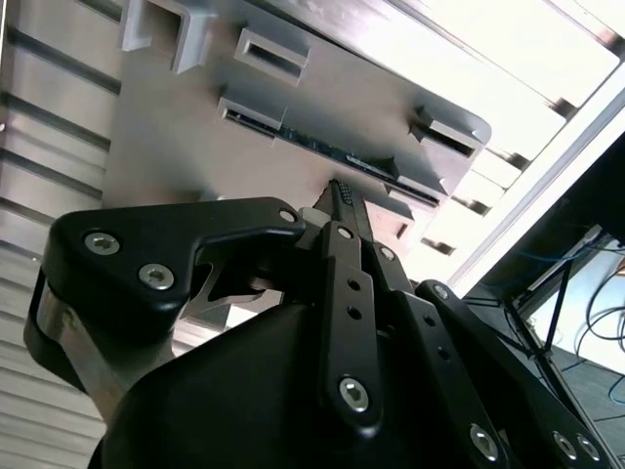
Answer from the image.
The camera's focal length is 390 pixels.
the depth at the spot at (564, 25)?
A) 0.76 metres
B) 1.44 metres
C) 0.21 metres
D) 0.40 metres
C
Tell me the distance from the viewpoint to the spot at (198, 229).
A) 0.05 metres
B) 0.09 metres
B
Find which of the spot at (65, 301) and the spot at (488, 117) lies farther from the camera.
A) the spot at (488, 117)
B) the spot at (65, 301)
A
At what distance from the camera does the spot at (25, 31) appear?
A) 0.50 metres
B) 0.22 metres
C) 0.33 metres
B
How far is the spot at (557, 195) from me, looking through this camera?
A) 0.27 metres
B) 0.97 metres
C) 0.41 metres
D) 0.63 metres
A
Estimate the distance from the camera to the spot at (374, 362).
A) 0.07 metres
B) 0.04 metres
A
